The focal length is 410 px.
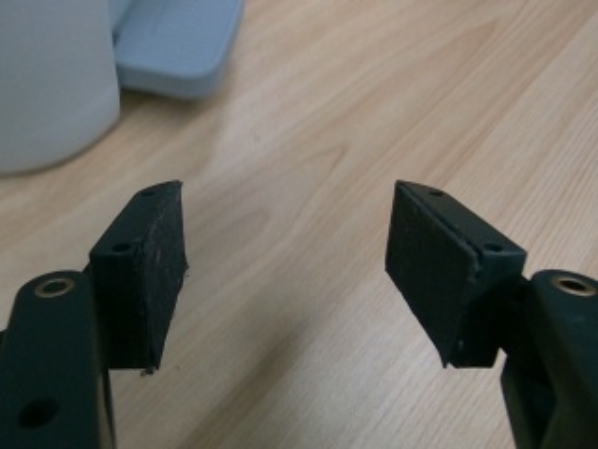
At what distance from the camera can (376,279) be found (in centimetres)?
15.3

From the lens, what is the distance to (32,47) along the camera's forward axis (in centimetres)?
10.3

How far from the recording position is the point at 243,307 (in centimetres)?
13.6

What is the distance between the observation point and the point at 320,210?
16.2 centimetres

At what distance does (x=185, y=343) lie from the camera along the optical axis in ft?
0.414

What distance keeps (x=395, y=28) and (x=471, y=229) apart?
0.180m

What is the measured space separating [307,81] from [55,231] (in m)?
0.128

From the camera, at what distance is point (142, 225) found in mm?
81

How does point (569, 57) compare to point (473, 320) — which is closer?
point (473, 320)

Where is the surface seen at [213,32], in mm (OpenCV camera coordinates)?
(-32, -73, 151)

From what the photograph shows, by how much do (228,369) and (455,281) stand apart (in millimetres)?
76

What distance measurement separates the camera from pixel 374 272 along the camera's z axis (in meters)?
0.154

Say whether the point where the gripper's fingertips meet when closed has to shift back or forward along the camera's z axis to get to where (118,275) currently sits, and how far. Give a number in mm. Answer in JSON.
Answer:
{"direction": "back", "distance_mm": 36}

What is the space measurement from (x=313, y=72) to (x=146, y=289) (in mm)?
153

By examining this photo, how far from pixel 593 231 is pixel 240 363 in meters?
0.164

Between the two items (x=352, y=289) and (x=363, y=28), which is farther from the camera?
(x=363, y=28)

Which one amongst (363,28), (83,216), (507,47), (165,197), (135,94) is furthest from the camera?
(507,47)

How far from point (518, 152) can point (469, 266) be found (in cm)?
14.9

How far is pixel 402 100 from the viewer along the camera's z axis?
20.2cm

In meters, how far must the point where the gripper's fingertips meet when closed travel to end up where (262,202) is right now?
0.050

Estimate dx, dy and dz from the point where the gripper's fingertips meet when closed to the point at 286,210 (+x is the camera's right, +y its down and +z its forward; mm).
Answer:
(1, -1, 50)

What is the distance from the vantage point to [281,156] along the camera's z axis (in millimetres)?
169

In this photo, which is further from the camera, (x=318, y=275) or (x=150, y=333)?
(x=318, y=275)

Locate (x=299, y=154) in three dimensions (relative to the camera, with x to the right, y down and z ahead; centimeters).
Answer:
(0.0, -3.0, 17.2)

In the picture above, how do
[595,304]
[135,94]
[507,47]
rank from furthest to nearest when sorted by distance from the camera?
[507,47]
[135,94]
[595,304]

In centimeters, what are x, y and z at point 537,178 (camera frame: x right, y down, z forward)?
(10.8, -2.1, 19.6)

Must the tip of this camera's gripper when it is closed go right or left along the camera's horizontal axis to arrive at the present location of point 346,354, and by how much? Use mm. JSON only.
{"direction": "right", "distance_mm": 21}
